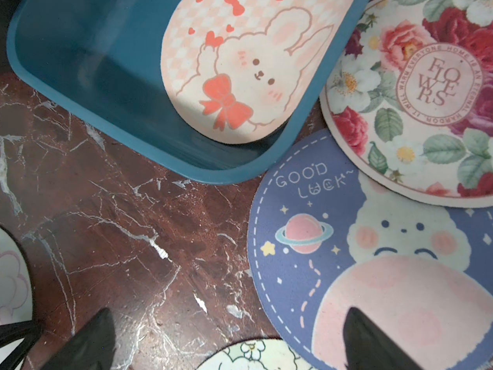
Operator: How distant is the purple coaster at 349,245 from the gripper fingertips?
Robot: 13.6 centimetres
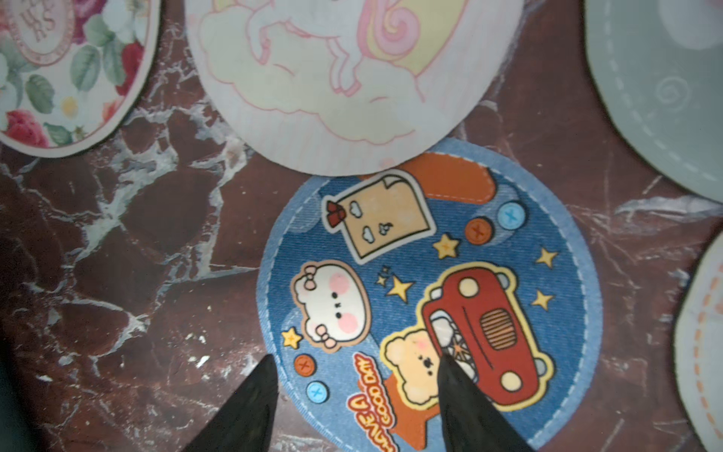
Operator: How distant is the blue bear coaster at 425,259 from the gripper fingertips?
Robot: 6.5 centimetres
